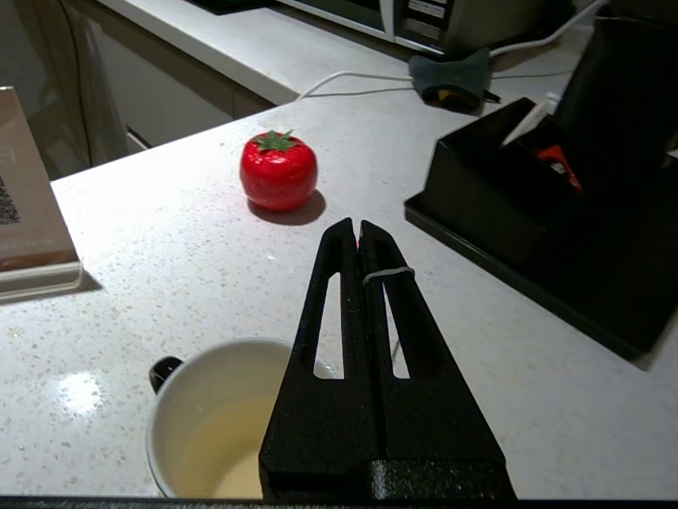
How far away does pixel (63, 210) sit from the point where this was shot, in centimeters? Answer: 43.3 centimeters
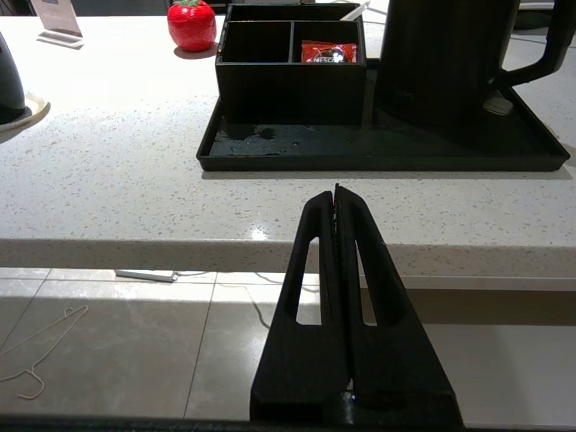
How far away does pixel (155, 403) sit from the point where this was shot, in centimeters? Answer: 103.7 centimeters
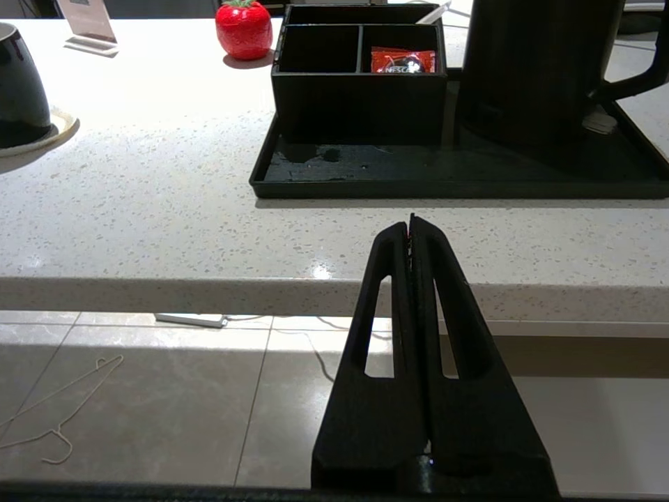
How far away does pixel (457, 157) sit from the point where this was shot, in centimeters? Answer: 39.7 centimeters
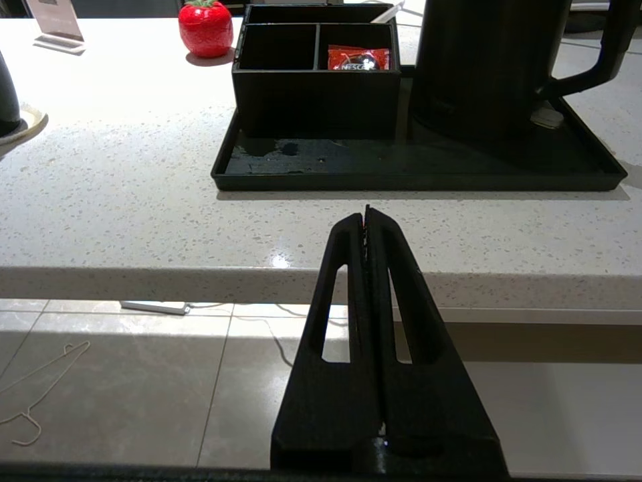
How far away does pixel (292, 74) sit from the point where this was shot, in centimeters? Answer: 39.4 centimeters
